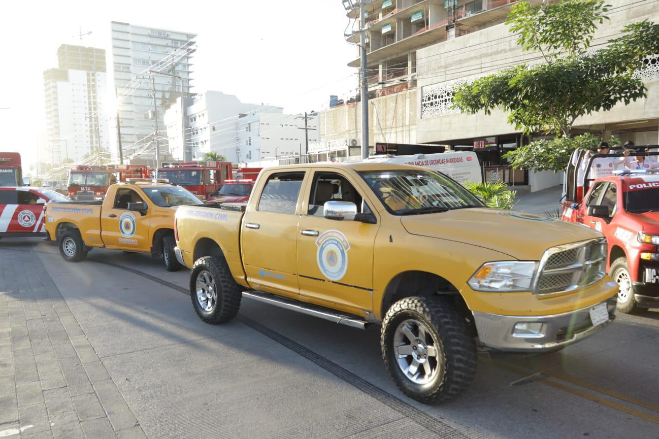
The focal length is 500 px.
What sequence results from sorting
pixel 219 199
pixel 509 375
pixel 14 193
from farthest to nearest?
pixel 219 199 → pixel 14 193 → pixel 509 375

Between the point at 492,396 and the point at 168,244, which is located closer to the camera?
the point at 492,396

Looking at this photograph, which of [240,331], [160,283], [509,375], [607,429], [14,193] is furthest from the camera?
[14,193]

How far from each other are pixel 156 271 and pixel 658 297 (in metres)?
8.76

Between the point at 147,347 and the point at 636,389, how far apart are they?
15.7 feet

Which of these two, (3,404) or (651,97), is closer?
(3,404)

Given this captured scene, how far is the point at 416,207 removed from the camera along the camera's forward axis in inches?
186

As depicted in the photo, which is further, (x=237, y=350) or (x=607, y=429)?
(x=237, y=350)

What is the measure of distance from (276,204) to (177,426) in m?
2.62

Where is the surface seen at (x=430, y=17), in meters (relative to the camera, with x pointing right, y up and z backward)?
(9.67, 19.34, -49.01)

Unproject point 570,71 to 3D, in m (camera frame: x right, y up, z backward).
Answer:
(4.99, 3.06, -10.64)

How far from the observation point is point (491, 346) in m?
3.70

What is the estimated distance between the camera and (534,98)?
11.1 metres

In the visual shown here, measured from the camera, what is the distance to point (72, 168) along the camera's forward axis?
29.7 meters

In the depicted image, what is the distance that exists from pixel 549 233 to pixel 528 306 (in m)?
0.70

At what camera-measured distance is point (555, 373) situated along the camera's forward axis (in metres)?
4.65

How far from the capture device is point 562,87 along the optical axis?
10.7m

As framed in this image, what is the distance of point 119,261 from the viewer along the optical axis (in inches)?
473

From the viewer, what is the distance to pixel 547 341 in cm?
365

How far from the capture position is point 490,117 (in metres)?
27.7

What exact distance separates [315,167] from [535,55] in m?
23.6

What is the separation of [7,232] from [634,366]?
15.1 meters

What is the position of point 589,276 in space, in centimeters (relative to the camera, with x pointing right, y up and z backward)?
(213, -47, -416)
